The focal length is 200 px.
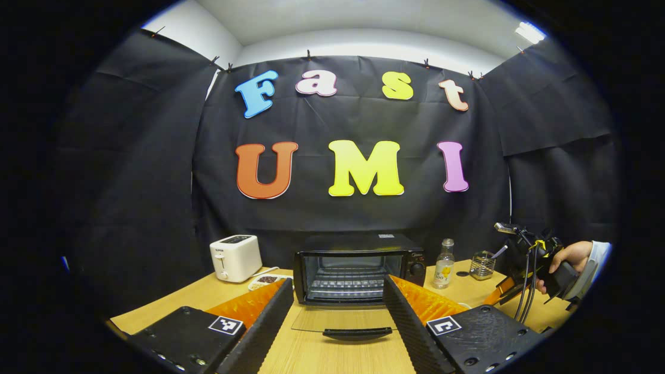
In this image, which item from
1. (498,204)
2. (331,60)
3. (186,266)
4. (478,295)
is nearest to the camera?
(478,295)

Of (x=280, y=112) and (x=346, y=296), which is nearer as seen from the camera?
(x=346, y=296)

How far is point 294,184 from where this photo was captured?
854mm

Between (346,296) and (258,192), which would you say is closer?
(346,296)

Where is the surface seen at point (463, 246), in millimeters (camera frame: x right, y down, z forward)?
(678, 338, 775)

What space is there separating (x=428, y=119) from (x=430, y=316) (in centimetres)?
100.7

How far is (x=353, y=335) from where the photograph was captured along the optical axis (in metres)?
0.27

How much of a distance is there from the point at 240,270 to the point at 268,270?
0.15 m

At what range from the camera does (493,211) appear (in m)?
0.77

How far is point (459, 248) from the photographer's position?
30.50 inches

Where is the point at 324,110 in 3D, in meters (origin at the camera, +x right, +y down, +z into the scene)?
(-0.042, -0.435, 0.890)

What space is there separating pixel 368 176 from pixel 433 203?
1.130 feet

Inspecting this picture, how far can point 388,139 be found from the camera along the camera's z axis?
875 millimetres

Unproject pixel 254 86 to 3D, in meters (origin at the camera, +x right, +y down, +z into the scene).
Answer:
(-0.455, -0.665, 0.901)

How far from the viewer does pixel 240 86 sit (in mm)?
894

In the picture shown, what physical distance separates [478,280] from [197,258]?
1.24m

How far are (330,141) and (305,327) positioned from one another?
2.719 feet

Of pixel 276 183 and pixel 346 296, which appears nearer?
pixel 346 296

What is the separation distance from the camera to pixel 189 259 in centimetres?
68.0

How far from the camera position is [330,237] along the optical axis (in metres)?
0.62

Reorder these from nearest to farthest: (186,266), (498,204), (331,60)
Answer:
(186,266) → (498,204) → (331,60)

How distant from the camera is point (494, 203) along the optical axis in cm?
77.7

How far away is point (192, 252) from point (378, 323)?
88.7cm
